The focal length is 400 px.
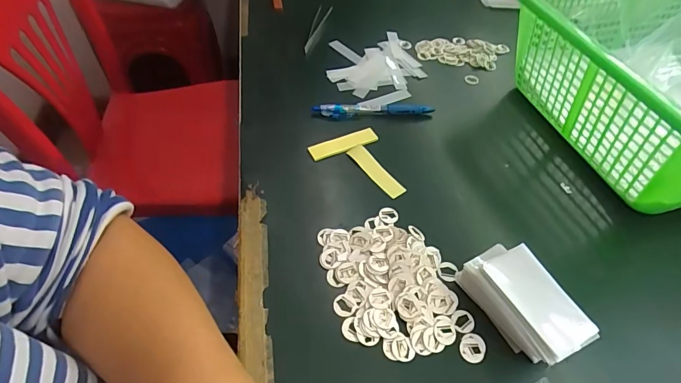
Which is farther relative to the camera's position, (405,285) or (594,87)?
(594,87)

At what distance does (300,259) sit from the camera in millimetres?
342

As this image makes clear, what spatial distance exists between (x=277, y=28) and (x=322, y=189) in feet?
0.993

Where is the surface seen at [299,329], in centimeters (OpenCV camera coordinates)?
(-3.1, 10.5, 30.1)

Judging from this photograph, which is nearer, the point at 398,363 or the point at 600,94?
the point at 398,363

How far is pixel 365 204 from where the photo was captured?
14.80 inches

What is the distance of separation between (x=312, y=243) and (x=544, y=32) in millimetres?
316

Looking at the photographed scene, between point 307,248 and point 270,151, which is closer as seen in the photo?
point 307,248

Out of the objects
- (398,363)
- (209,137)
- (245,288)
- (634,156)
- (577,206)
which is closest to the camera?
(398,363)

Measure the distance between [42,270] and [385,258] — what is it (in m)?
0.238

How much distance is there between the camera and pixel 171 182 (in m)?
1.013

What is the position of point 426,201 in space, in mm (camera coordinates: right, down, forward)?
(83, 10, 380)

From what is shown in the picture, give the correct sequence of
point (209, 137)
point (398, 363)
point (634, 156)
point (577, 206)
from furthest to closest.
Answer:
point (209, 137), point (577, 206), point (634, 156), point (398, 363)

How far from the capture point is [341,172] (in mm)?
409

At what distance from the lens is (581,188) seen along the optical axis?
0.428m

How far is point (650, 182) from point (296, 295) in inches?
12.87

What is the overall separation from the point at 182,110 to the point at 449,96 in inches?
28.15

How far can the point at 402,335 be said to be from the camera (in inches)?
11.94

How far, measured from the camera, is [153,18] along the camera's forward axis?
1126mm

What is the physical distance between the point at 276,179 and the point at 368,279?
13.8cm

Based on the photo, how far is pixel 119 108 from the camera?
96.0 centimetres

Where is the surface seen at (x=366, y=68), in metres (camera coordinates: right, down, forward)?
(0.034, -0.159, 0.511)

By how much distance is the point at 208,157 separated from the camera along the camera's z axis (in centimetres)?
100.5
